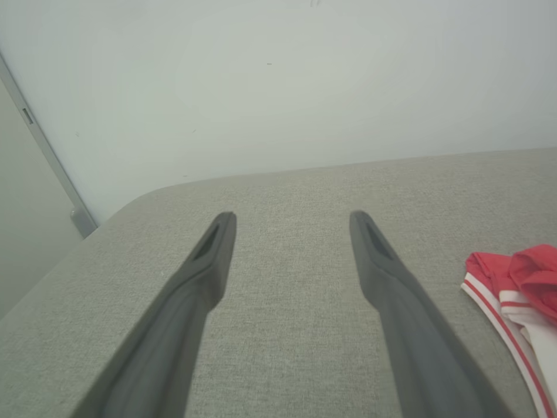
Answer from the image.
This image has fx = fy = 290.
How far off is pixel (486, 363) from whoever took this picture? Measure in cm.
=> 17.3 cm
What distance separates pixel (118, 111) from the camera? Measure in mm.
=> 711 mm
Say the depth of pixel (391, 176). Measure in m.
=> 0.400 m
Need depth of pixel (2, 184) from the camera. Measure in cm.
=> 68.6 cm
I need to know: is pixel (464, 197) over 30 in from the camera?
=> no
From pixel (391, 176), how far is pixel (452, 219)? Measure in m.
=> 0.130 m
